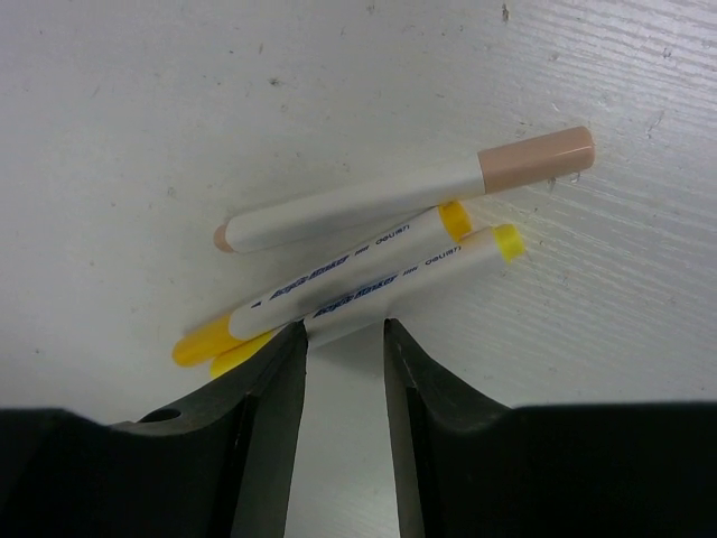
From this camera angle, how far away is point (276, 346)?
0.114 m

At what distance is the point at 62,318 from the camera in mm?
192

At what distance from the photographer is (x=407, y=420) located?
7.6 cm

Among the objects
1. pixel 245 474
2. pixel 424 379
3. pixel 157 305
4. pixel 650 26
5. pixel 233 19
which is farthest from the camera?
pixel 157 305

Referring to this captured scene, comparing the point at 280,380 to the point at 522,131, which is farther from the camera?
the point at 522,131

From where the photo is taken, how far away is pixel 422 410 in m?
0.074

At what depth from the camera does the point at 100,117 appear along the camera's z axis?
16.2 cm

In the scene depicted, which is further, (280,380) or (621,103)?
(621,103)

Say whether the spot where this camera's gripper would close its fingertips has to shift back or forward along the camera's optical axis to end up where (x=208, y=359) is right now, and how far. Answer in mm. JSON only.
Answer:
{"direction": "forward", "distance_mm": 24}

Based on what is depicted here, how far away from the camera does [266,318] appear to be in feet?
0.524

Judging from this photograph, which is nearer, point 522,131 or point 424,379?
point 424,379

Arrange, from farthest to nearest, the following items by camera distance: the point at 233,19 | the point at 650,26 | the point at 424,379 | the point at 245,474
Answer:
the point at 233,19 → the point at 650,26 → the point at 424,379 → the point at 245,474

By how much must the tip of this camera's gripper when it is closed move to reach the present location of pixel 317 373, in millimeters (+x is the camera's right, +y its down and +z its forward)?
(-11, 19, 19)

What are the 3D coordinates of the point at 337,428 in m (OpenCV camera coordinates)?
(-0.009, 0.061, 0.173)

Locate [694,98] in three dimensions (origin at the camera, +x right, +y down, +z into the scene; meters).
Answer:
(0.090, -0.047, 0.118)

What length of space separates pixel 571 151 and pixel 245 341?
12.5cm

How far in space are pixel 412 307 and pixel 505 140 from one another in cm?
6.1

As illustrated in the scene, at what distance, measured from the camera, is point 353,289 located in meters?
0.154

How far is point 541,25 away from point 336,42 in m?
0.060

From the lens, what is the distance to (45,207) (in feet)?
0.587

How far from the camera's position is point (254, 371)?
0.319 ft

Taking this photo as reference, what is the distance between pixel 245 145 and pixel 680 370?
0.158 meters

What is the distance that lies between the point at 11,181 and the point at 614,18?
222mm

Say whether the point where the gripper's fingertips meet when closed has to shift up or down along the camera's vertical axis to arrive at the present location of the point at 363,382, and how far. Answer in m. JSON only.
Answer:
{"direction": "down", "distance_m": 0.022}

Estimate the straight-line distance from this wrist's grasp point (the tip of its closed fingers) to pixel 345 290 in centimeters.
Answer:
1.4

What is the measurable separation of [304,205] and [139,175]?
0.217ft

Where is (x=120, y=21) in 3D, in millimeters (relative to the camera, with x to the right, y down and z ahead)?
(-83, -86, 151)
